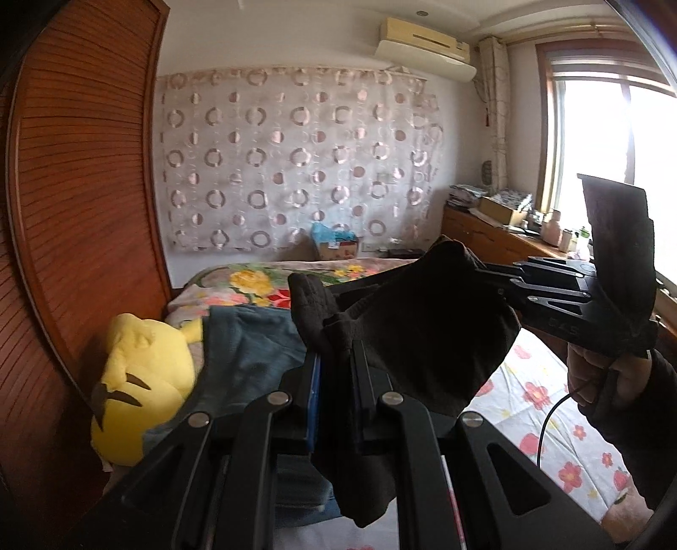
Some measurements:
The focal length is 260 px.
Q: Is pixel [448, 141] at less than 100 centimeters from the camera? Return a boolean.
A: False
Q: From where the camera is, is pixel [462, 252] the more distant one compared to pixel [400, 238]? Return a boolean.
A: False
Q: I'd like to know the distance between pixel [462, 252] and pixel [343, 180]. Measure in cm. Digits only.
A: 184
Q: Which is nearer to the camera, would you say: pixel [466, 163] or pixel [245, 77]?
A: pixel [245, 77]
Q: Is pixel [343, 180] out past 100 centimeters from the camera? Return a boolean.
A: True
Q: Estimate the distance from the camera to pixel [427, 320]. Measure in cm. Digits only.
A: 18
